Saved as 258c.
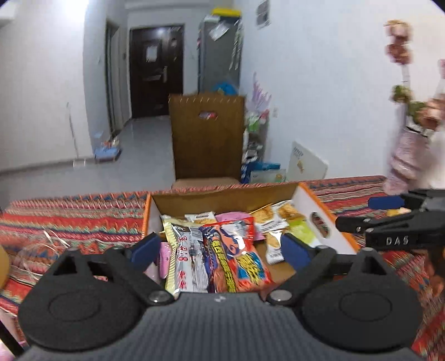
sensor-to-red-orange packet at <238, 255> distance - 30 cm
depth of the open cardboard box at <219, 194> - 42 cm
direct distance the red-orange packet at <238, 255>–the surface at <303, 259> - 21 cm
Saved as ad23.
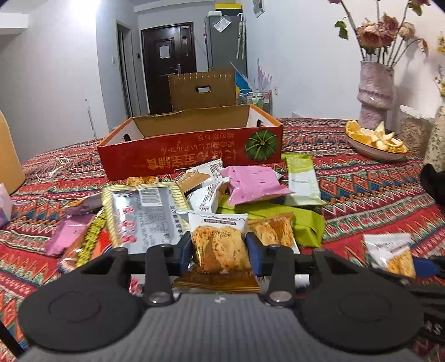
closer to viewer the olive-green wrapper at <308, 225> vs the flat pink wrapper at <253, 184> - the olive-green wrapper
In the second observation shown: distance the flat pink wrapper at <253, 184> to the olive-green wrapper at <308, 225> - 8 cm
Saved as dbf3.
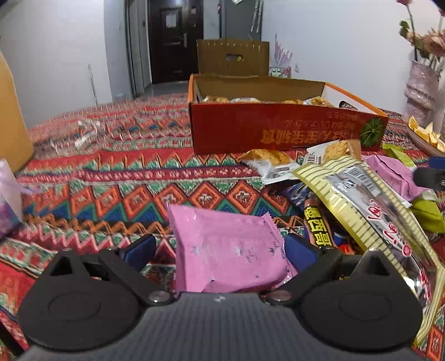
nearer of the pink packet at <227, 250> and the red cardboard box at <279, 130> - the pink packet
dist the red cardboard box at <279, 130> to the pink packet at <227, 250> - 19 cm
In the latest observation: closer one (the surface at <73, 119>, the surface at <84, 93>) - the surface at <73, 119>
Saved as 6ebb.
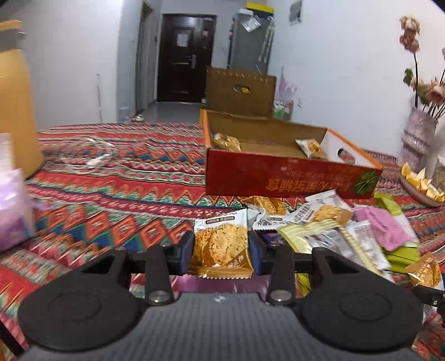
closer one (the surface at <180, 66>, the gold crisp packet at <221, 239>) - the gold crisp packet at <221, 239>
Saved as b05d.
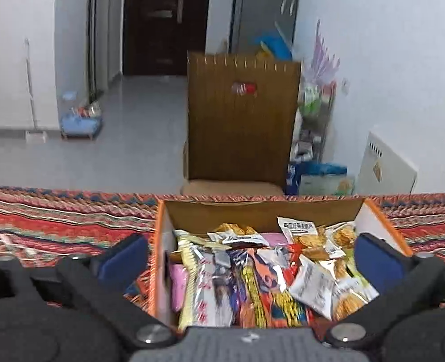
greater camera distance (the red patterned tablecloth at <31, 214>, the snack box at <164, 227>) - the red patterned tablecloth
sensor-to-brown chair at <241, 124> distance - 114 cm
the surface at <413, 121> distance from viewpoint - 115 cm
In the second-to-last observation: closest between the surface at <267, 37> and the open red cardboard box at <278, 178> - the open red cardboard box at <278, 178>
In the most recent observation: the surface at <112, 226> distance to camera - 52 cm
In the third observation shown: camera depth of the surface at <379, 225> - 11 cm
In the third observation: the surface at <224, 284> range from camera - 10 cm
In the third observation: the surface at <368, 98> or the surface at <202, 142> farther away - the surface at <368, 98>
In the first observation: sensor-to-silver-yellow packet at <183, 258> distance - 29 cm
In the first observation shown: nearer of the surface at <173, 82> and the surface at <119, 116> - the surface at <119, 116>
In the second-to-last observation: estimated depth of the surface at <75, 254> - 17 cm
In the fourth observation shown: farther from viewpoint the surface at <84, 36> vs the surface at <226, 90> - the surface at <84, 36>
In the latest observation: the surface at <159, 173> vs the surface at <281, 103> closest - the surface at <281, 103>
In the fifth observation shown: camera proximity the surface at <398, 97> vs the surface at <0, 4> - the surface at <398, 97>
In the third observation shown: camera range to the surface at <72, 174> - 24 cm
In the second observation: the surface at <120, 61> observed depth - 281 cm
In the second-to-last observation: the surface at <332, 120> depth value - 126 cm
